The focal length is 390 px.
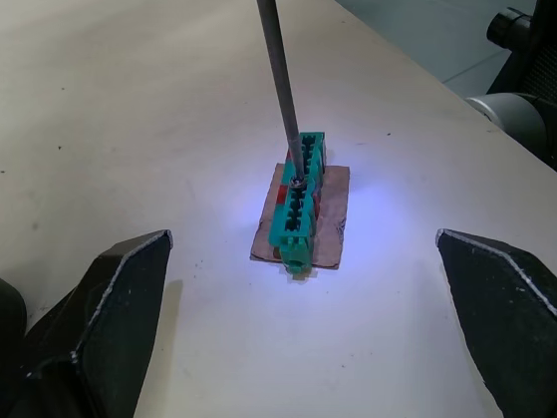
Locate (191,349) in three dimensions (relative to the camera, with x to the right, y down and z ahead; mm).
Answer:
(-24, 39, 108)

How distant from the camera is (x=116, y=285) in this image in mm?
69

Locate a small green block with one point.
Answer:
[300,203]

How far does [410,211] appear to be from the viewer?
12.4cm

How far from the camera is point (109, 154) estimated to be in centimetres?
16.7

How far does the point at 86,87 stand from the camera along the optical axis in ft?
0.677

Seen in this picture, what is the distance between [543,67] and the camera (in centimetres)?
42.3

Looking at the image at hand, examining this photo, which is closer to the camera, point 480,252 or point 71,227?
point 480,252

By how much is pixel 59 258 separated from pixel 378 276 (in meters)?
0.109

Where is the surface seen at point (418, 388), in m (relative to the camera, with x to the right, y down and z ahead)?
(0.034, 0.043, 0.093)

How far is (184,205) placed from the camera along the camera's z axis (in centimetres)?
14.1

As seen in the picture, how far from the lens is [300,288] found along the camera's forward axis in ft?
0.373

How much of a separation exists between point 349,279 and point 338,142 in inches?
2.27

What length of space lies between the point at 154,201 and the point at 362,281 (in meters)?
0.081

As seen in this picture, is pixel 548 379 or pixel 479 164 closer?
pixel 548 379

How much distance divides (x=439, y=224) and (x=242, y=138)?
8.2cm

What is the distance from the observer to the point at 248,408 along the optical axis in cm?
9.6

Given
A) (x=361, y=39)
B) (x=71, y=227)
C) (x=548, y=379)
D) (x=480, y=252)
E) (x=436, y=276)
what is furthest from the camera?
(x=361, y=39)
